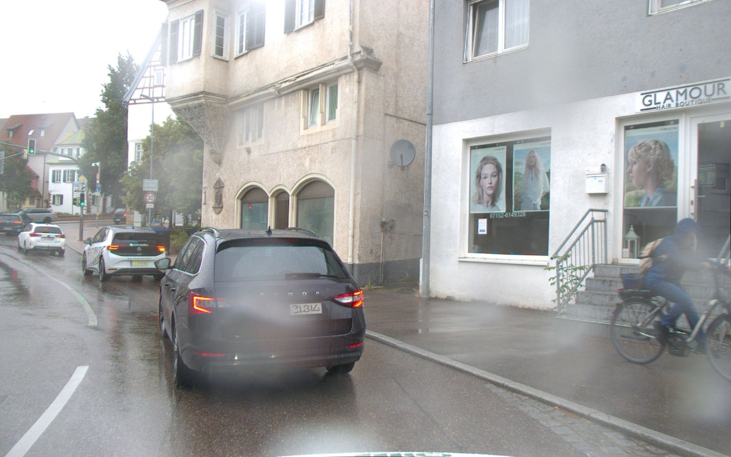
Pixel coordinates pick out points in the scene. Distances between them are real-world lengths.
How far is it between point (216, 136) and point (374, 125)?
7974mm

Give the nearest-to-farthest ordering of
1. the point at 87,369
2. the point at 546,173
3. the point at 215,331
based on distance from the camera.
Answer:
the point at 215,331
the point at 87,369
the point at 546,173

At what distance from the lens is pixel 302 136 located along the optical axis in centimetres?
1784

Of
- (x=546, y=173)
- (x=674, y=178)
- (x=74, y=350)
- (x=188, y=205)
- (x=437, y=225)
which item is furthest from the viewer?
(x=188, y=205)

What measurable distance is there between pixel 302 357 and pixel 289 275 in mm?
664

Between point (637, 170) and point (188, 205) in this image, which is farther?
point (188, 205)

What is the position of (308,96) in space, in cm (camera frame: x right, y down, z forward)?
(-181, -355, 1781)

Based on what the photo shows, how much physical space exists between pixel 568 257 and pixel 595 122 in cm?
240

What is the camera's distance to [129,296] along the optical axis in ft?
56.1

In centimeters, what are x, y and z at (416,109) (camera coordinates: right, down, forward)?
(126, -305, 1711)

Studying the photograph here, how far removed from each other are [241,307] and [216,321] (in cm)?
23

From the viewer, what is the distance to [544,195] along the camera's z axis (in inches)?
456

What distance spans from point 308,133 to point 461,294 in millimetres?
7120

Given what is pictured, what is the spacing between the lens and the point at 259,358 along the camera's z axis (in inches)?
198

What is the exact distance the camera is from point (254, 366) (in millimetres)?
5009

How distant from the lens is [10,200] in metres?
75.7

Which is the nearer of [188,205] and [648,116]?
[648,116]

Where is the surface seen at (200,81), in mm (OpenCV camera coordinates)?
(-5701, -4542, 20457)

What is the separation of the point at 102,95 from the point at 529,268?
235 ft

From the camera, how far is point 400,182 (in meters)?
16.6

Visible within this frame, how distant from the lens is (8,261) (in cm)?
4099

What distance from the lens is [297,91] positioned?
18.1 meters

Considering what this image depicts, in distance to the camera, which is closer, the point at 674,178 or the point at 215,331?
the point at 215,331
